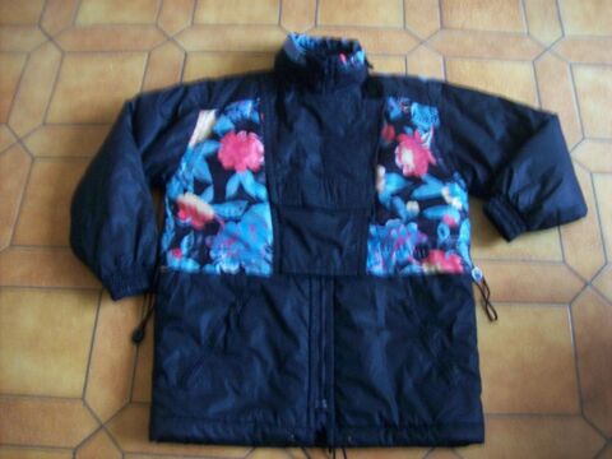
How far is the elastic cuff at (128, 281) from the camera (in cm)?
126.4
